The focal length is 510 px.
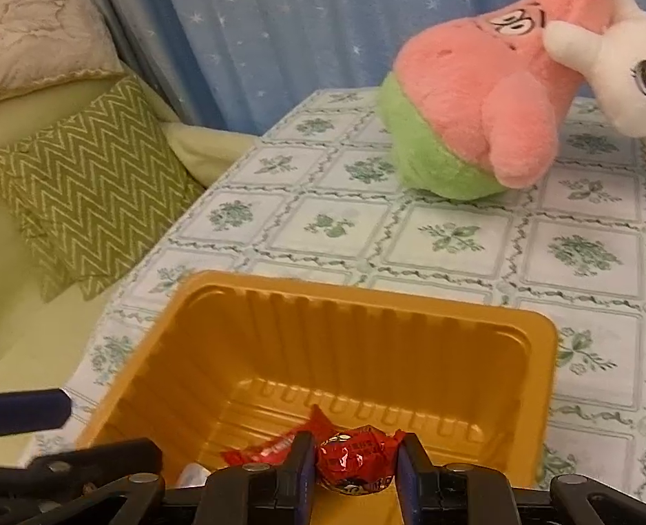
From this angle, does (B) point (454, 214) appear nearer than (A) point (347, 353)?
No

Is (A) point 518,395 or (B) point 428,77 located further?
(B) point 428,77

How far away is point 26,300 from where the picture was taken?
1075 millimetres

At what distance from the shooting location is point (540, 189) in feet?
1.313

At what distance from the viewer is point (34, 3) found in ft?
3.462

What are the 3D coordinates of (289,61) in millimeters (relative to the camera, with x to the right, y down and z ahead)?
(-71, -409, 994)

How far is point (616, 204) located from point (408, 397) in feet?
0.800

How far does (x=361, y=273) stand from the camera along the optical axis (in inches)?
14.52

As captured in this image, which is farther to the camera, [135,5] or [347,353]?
[135,5]

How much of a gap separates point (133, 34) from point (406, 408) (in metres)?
1.209

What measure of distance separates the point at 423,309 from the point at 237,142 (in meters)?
0.879

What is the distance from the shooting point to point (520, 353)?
8.79 inches

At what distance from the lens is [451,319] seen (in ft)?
0.784

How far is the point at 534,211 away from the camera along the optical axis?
0.380m

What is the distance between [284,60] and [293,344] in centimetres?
85.4

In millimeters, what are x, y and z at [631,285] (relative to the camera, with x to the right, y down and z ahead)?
(203, 11, 298)

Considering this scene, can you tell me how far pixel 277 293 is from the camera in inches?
11.07
